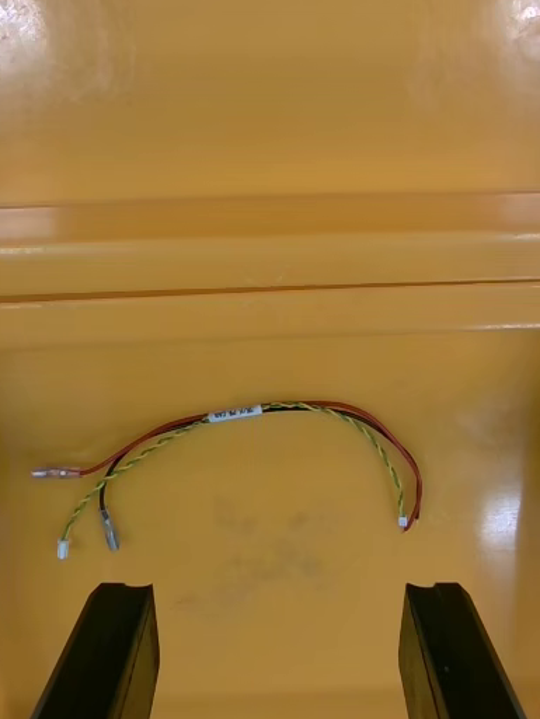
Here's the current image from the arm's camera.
- What is the distance between the camera and the point at [515, 275]? Use mm.
- 162 mm
- How far into the scene is the point at [428, 401], counting from the camera? Use mm.
- 249 mm
- Estimate, in the real 3D scene, the distance from the point at [497, 381] to the point at [515, 275]. Use mm.
- 95 mm
- What's the depth to the point at [44, 32]? Use mm.
- 192 mm
